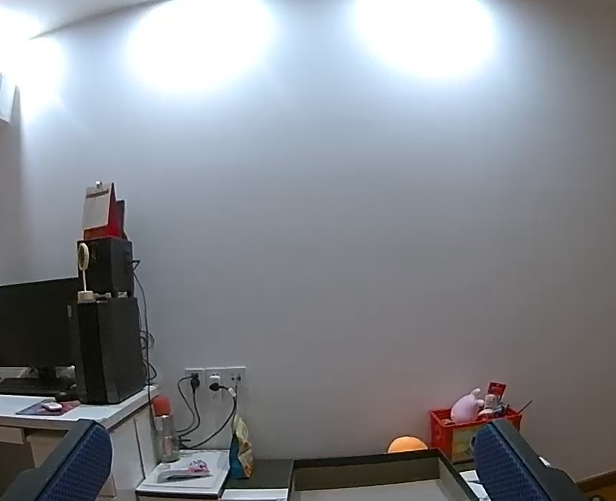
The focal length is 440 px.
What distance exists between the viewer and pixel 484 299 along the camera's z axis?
5.543 feet

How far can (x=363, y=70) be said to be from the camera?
1799 millimetres

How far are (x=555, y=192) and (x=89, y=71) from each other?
2244mm

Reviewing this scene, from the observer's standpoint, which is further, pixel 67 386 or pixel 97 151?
pixel 97 151

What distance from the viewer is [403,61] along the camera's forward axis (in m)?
1.80

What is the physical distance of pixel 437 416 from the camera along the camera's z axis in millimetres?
1586

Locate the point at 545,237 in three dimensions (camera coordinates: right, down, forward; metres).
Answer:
(1.036, -0.079, 1.720)

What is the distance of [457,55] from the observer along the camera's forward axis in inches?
71.31

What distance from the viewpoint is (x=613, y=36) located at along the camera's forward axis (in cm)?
184.1

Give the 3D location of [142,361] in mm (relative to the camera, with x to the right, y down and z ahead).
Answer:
(-642, 424, 1577)

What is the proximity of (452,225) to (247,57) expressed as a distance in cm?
113.5

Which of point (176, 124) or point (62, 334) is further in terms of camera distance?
point (176, 124)

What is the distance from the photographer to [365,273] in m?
1.70

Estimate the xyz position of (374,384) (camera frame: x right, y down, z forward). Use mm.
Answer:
(264, 521, 1650)

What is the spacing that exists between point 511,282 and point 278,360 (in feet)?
3.33

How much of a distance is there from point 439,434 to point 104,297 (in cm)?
131.3

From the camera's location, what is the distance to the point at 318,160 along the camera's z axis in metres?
1.75

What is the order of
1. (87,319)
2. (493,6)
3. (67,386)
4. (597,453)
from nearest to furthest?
1. (87,319)
2. (67,386)
3. (597,453)
4. (493,6)

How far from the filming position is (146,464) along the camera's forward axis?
4.477ft

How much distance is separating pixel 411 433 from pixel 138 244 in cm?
135.8

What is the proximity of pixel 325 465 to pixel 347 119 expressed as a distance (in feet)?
4.62

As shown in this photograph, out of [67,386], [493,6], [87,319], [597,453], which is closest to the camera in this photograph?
[87,319]

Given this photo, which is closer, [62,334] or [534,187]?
[62,334]
